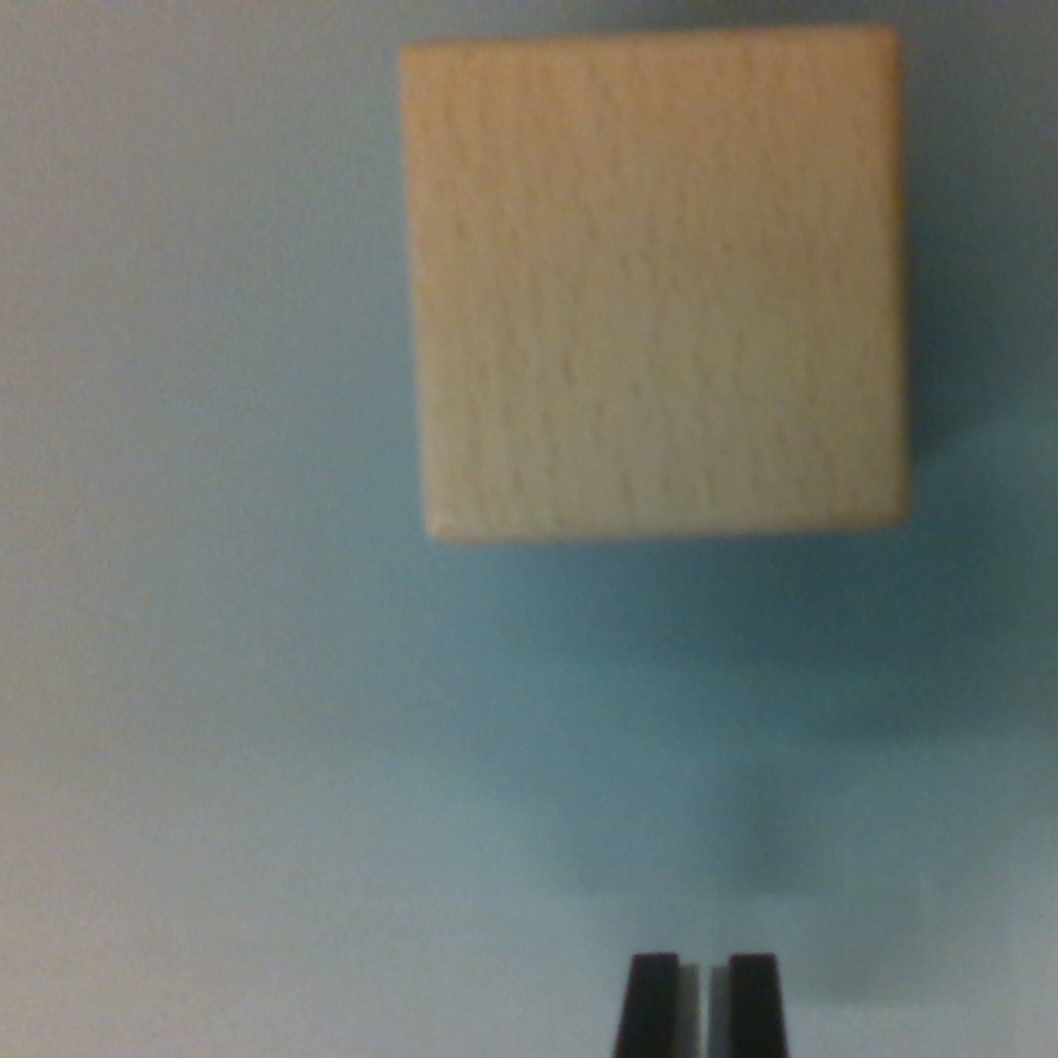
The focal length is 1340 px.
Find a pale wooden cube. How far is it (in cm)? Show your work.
Location: (657, 283)
Endpoints: (412, 294), (903, 275)
Span in pixels = sqrt((903 - 412)^2 + (294 - 275)^2) = 491 px
Real span ≈ 4.3 cm
Distance from the camera = focal length * real span / span in pixels = 1340 * 4.3 / 491 = 11.7 cm
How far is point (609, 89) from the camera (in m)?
0.12
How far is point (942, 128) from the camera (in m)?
0.16
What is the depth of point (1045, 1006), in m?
0.17
